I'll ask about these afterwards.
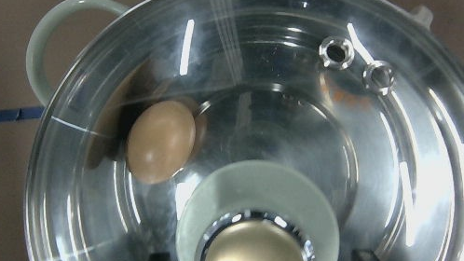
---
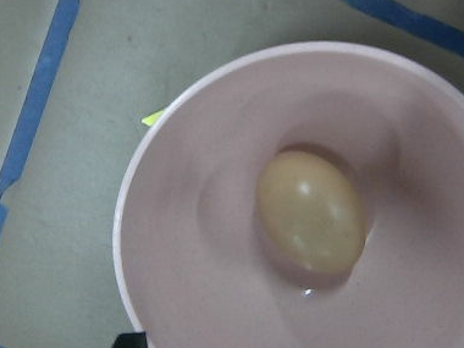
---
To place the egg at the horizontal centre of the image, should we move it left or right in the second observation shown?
left
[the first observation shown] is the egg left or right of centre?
left
